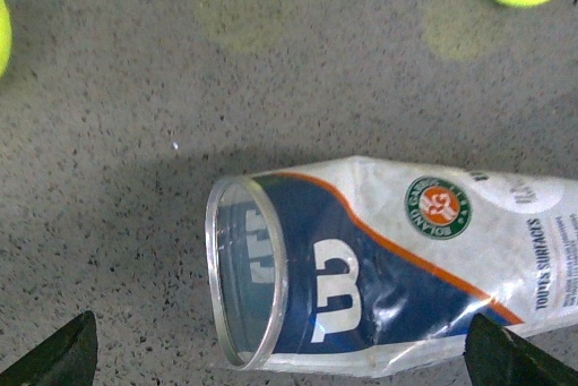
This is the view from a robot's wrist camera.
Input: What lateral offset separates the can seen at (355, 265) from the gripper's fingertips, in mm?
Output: I'd say 36mm to the right.
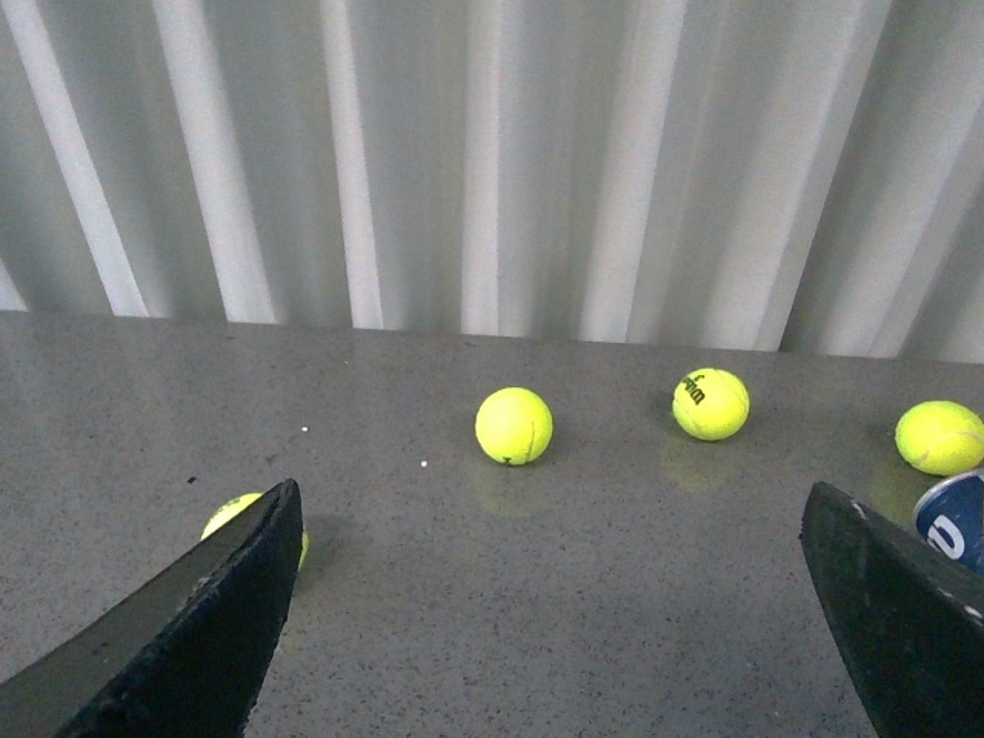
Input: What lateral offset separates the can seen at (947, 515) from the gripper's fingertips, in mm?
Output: I'd say 291mm to the right.
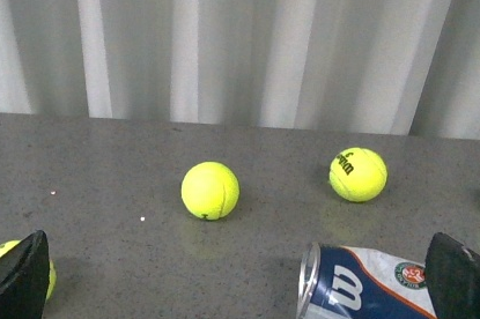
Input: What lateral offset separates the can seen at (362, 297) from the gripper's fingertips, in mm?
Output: I'd say 134mm to the right.
